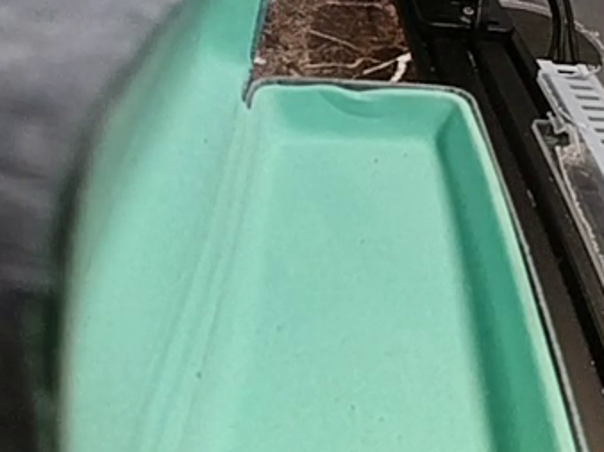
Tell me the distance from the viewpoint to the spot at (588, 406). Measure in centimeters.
21.2 centimeters.
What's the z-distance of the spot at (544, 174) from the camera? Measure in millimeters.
300 millimeters.
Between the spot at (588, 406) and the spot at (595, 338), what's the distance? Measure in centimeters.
3.5 centimeters.
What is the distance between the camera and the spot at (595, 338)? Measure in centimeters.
23.5 centimeters.
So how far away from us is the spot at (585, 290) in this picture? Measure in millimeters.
250 millimeters.
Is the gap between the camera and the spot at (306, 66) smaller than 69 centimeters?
Yes.
